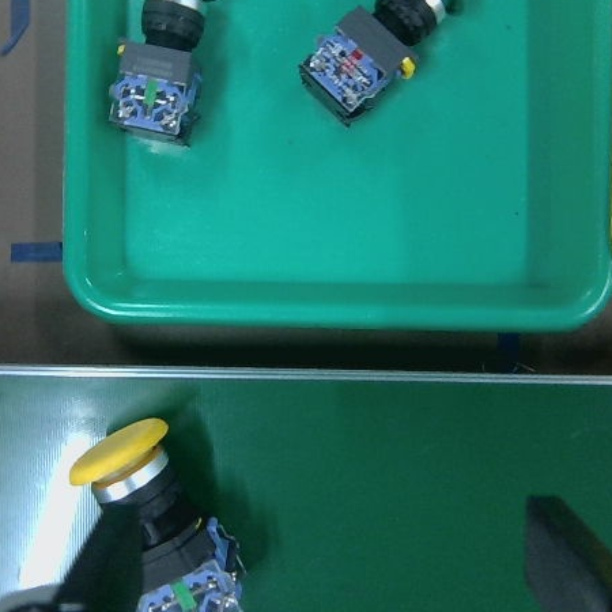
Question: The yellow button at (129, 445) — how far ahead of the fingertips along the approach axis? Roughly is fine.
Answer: 3 in

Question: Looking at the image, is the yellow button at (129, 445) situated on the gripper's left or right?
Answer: Left

